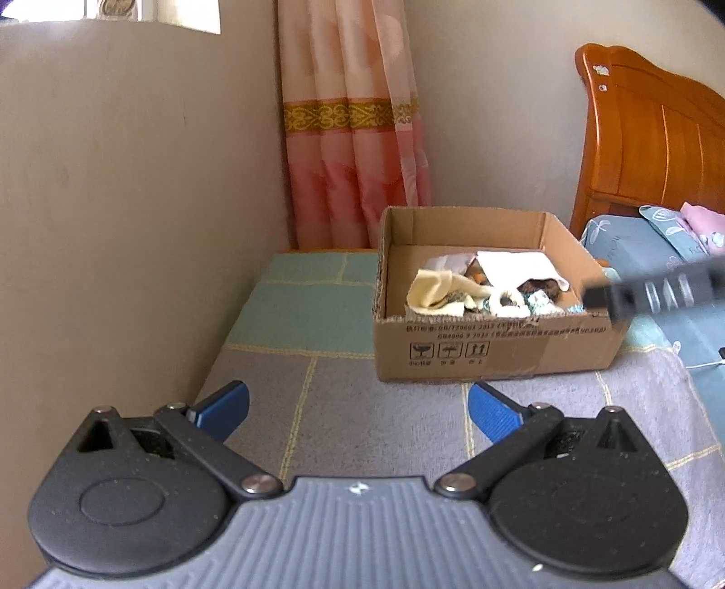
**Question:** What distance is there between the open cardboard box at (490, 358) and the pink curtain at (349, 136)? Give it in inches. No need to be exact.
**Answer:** 22 in

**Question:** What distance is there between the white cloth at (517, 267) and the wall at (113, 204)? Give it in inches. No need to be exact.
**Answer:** 17 in

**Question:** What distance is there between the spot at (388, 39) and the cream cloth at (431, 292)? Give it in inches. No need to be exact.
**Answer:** 23 in

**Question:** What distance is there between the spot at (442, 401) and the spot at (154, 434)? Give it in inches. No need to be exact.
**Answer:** 10 in

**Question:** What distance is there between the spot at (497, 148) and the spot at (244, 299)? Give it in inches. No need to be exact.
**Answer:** 38 in

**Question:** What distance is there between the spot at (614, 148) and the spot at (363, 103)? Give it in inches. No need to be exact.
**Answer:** 33 in

